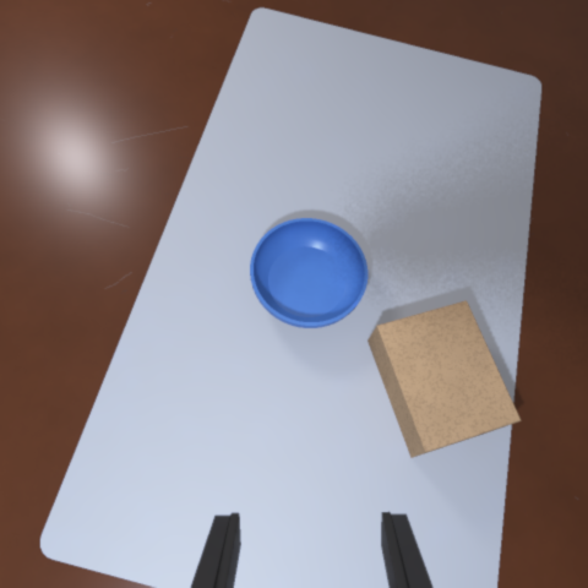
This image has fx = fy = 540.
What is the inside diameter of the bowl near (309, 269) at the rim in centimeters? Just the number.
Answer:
9.6
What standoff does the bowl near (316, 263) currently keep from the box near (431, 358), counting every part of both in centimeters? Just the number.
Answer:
2.4
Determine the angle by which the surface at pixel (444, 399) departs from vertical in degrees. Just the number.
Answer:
90
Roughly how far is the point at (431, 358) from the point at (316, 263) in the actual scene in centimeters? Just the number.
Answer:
13.5
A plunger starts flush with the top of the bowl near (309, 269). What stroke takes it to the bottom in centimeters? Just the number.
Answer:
2.4
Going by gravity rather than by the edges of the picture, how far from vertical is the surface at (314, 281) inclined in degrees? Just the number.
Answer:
90
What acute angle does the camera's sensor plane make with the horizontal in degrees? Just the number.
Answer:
23
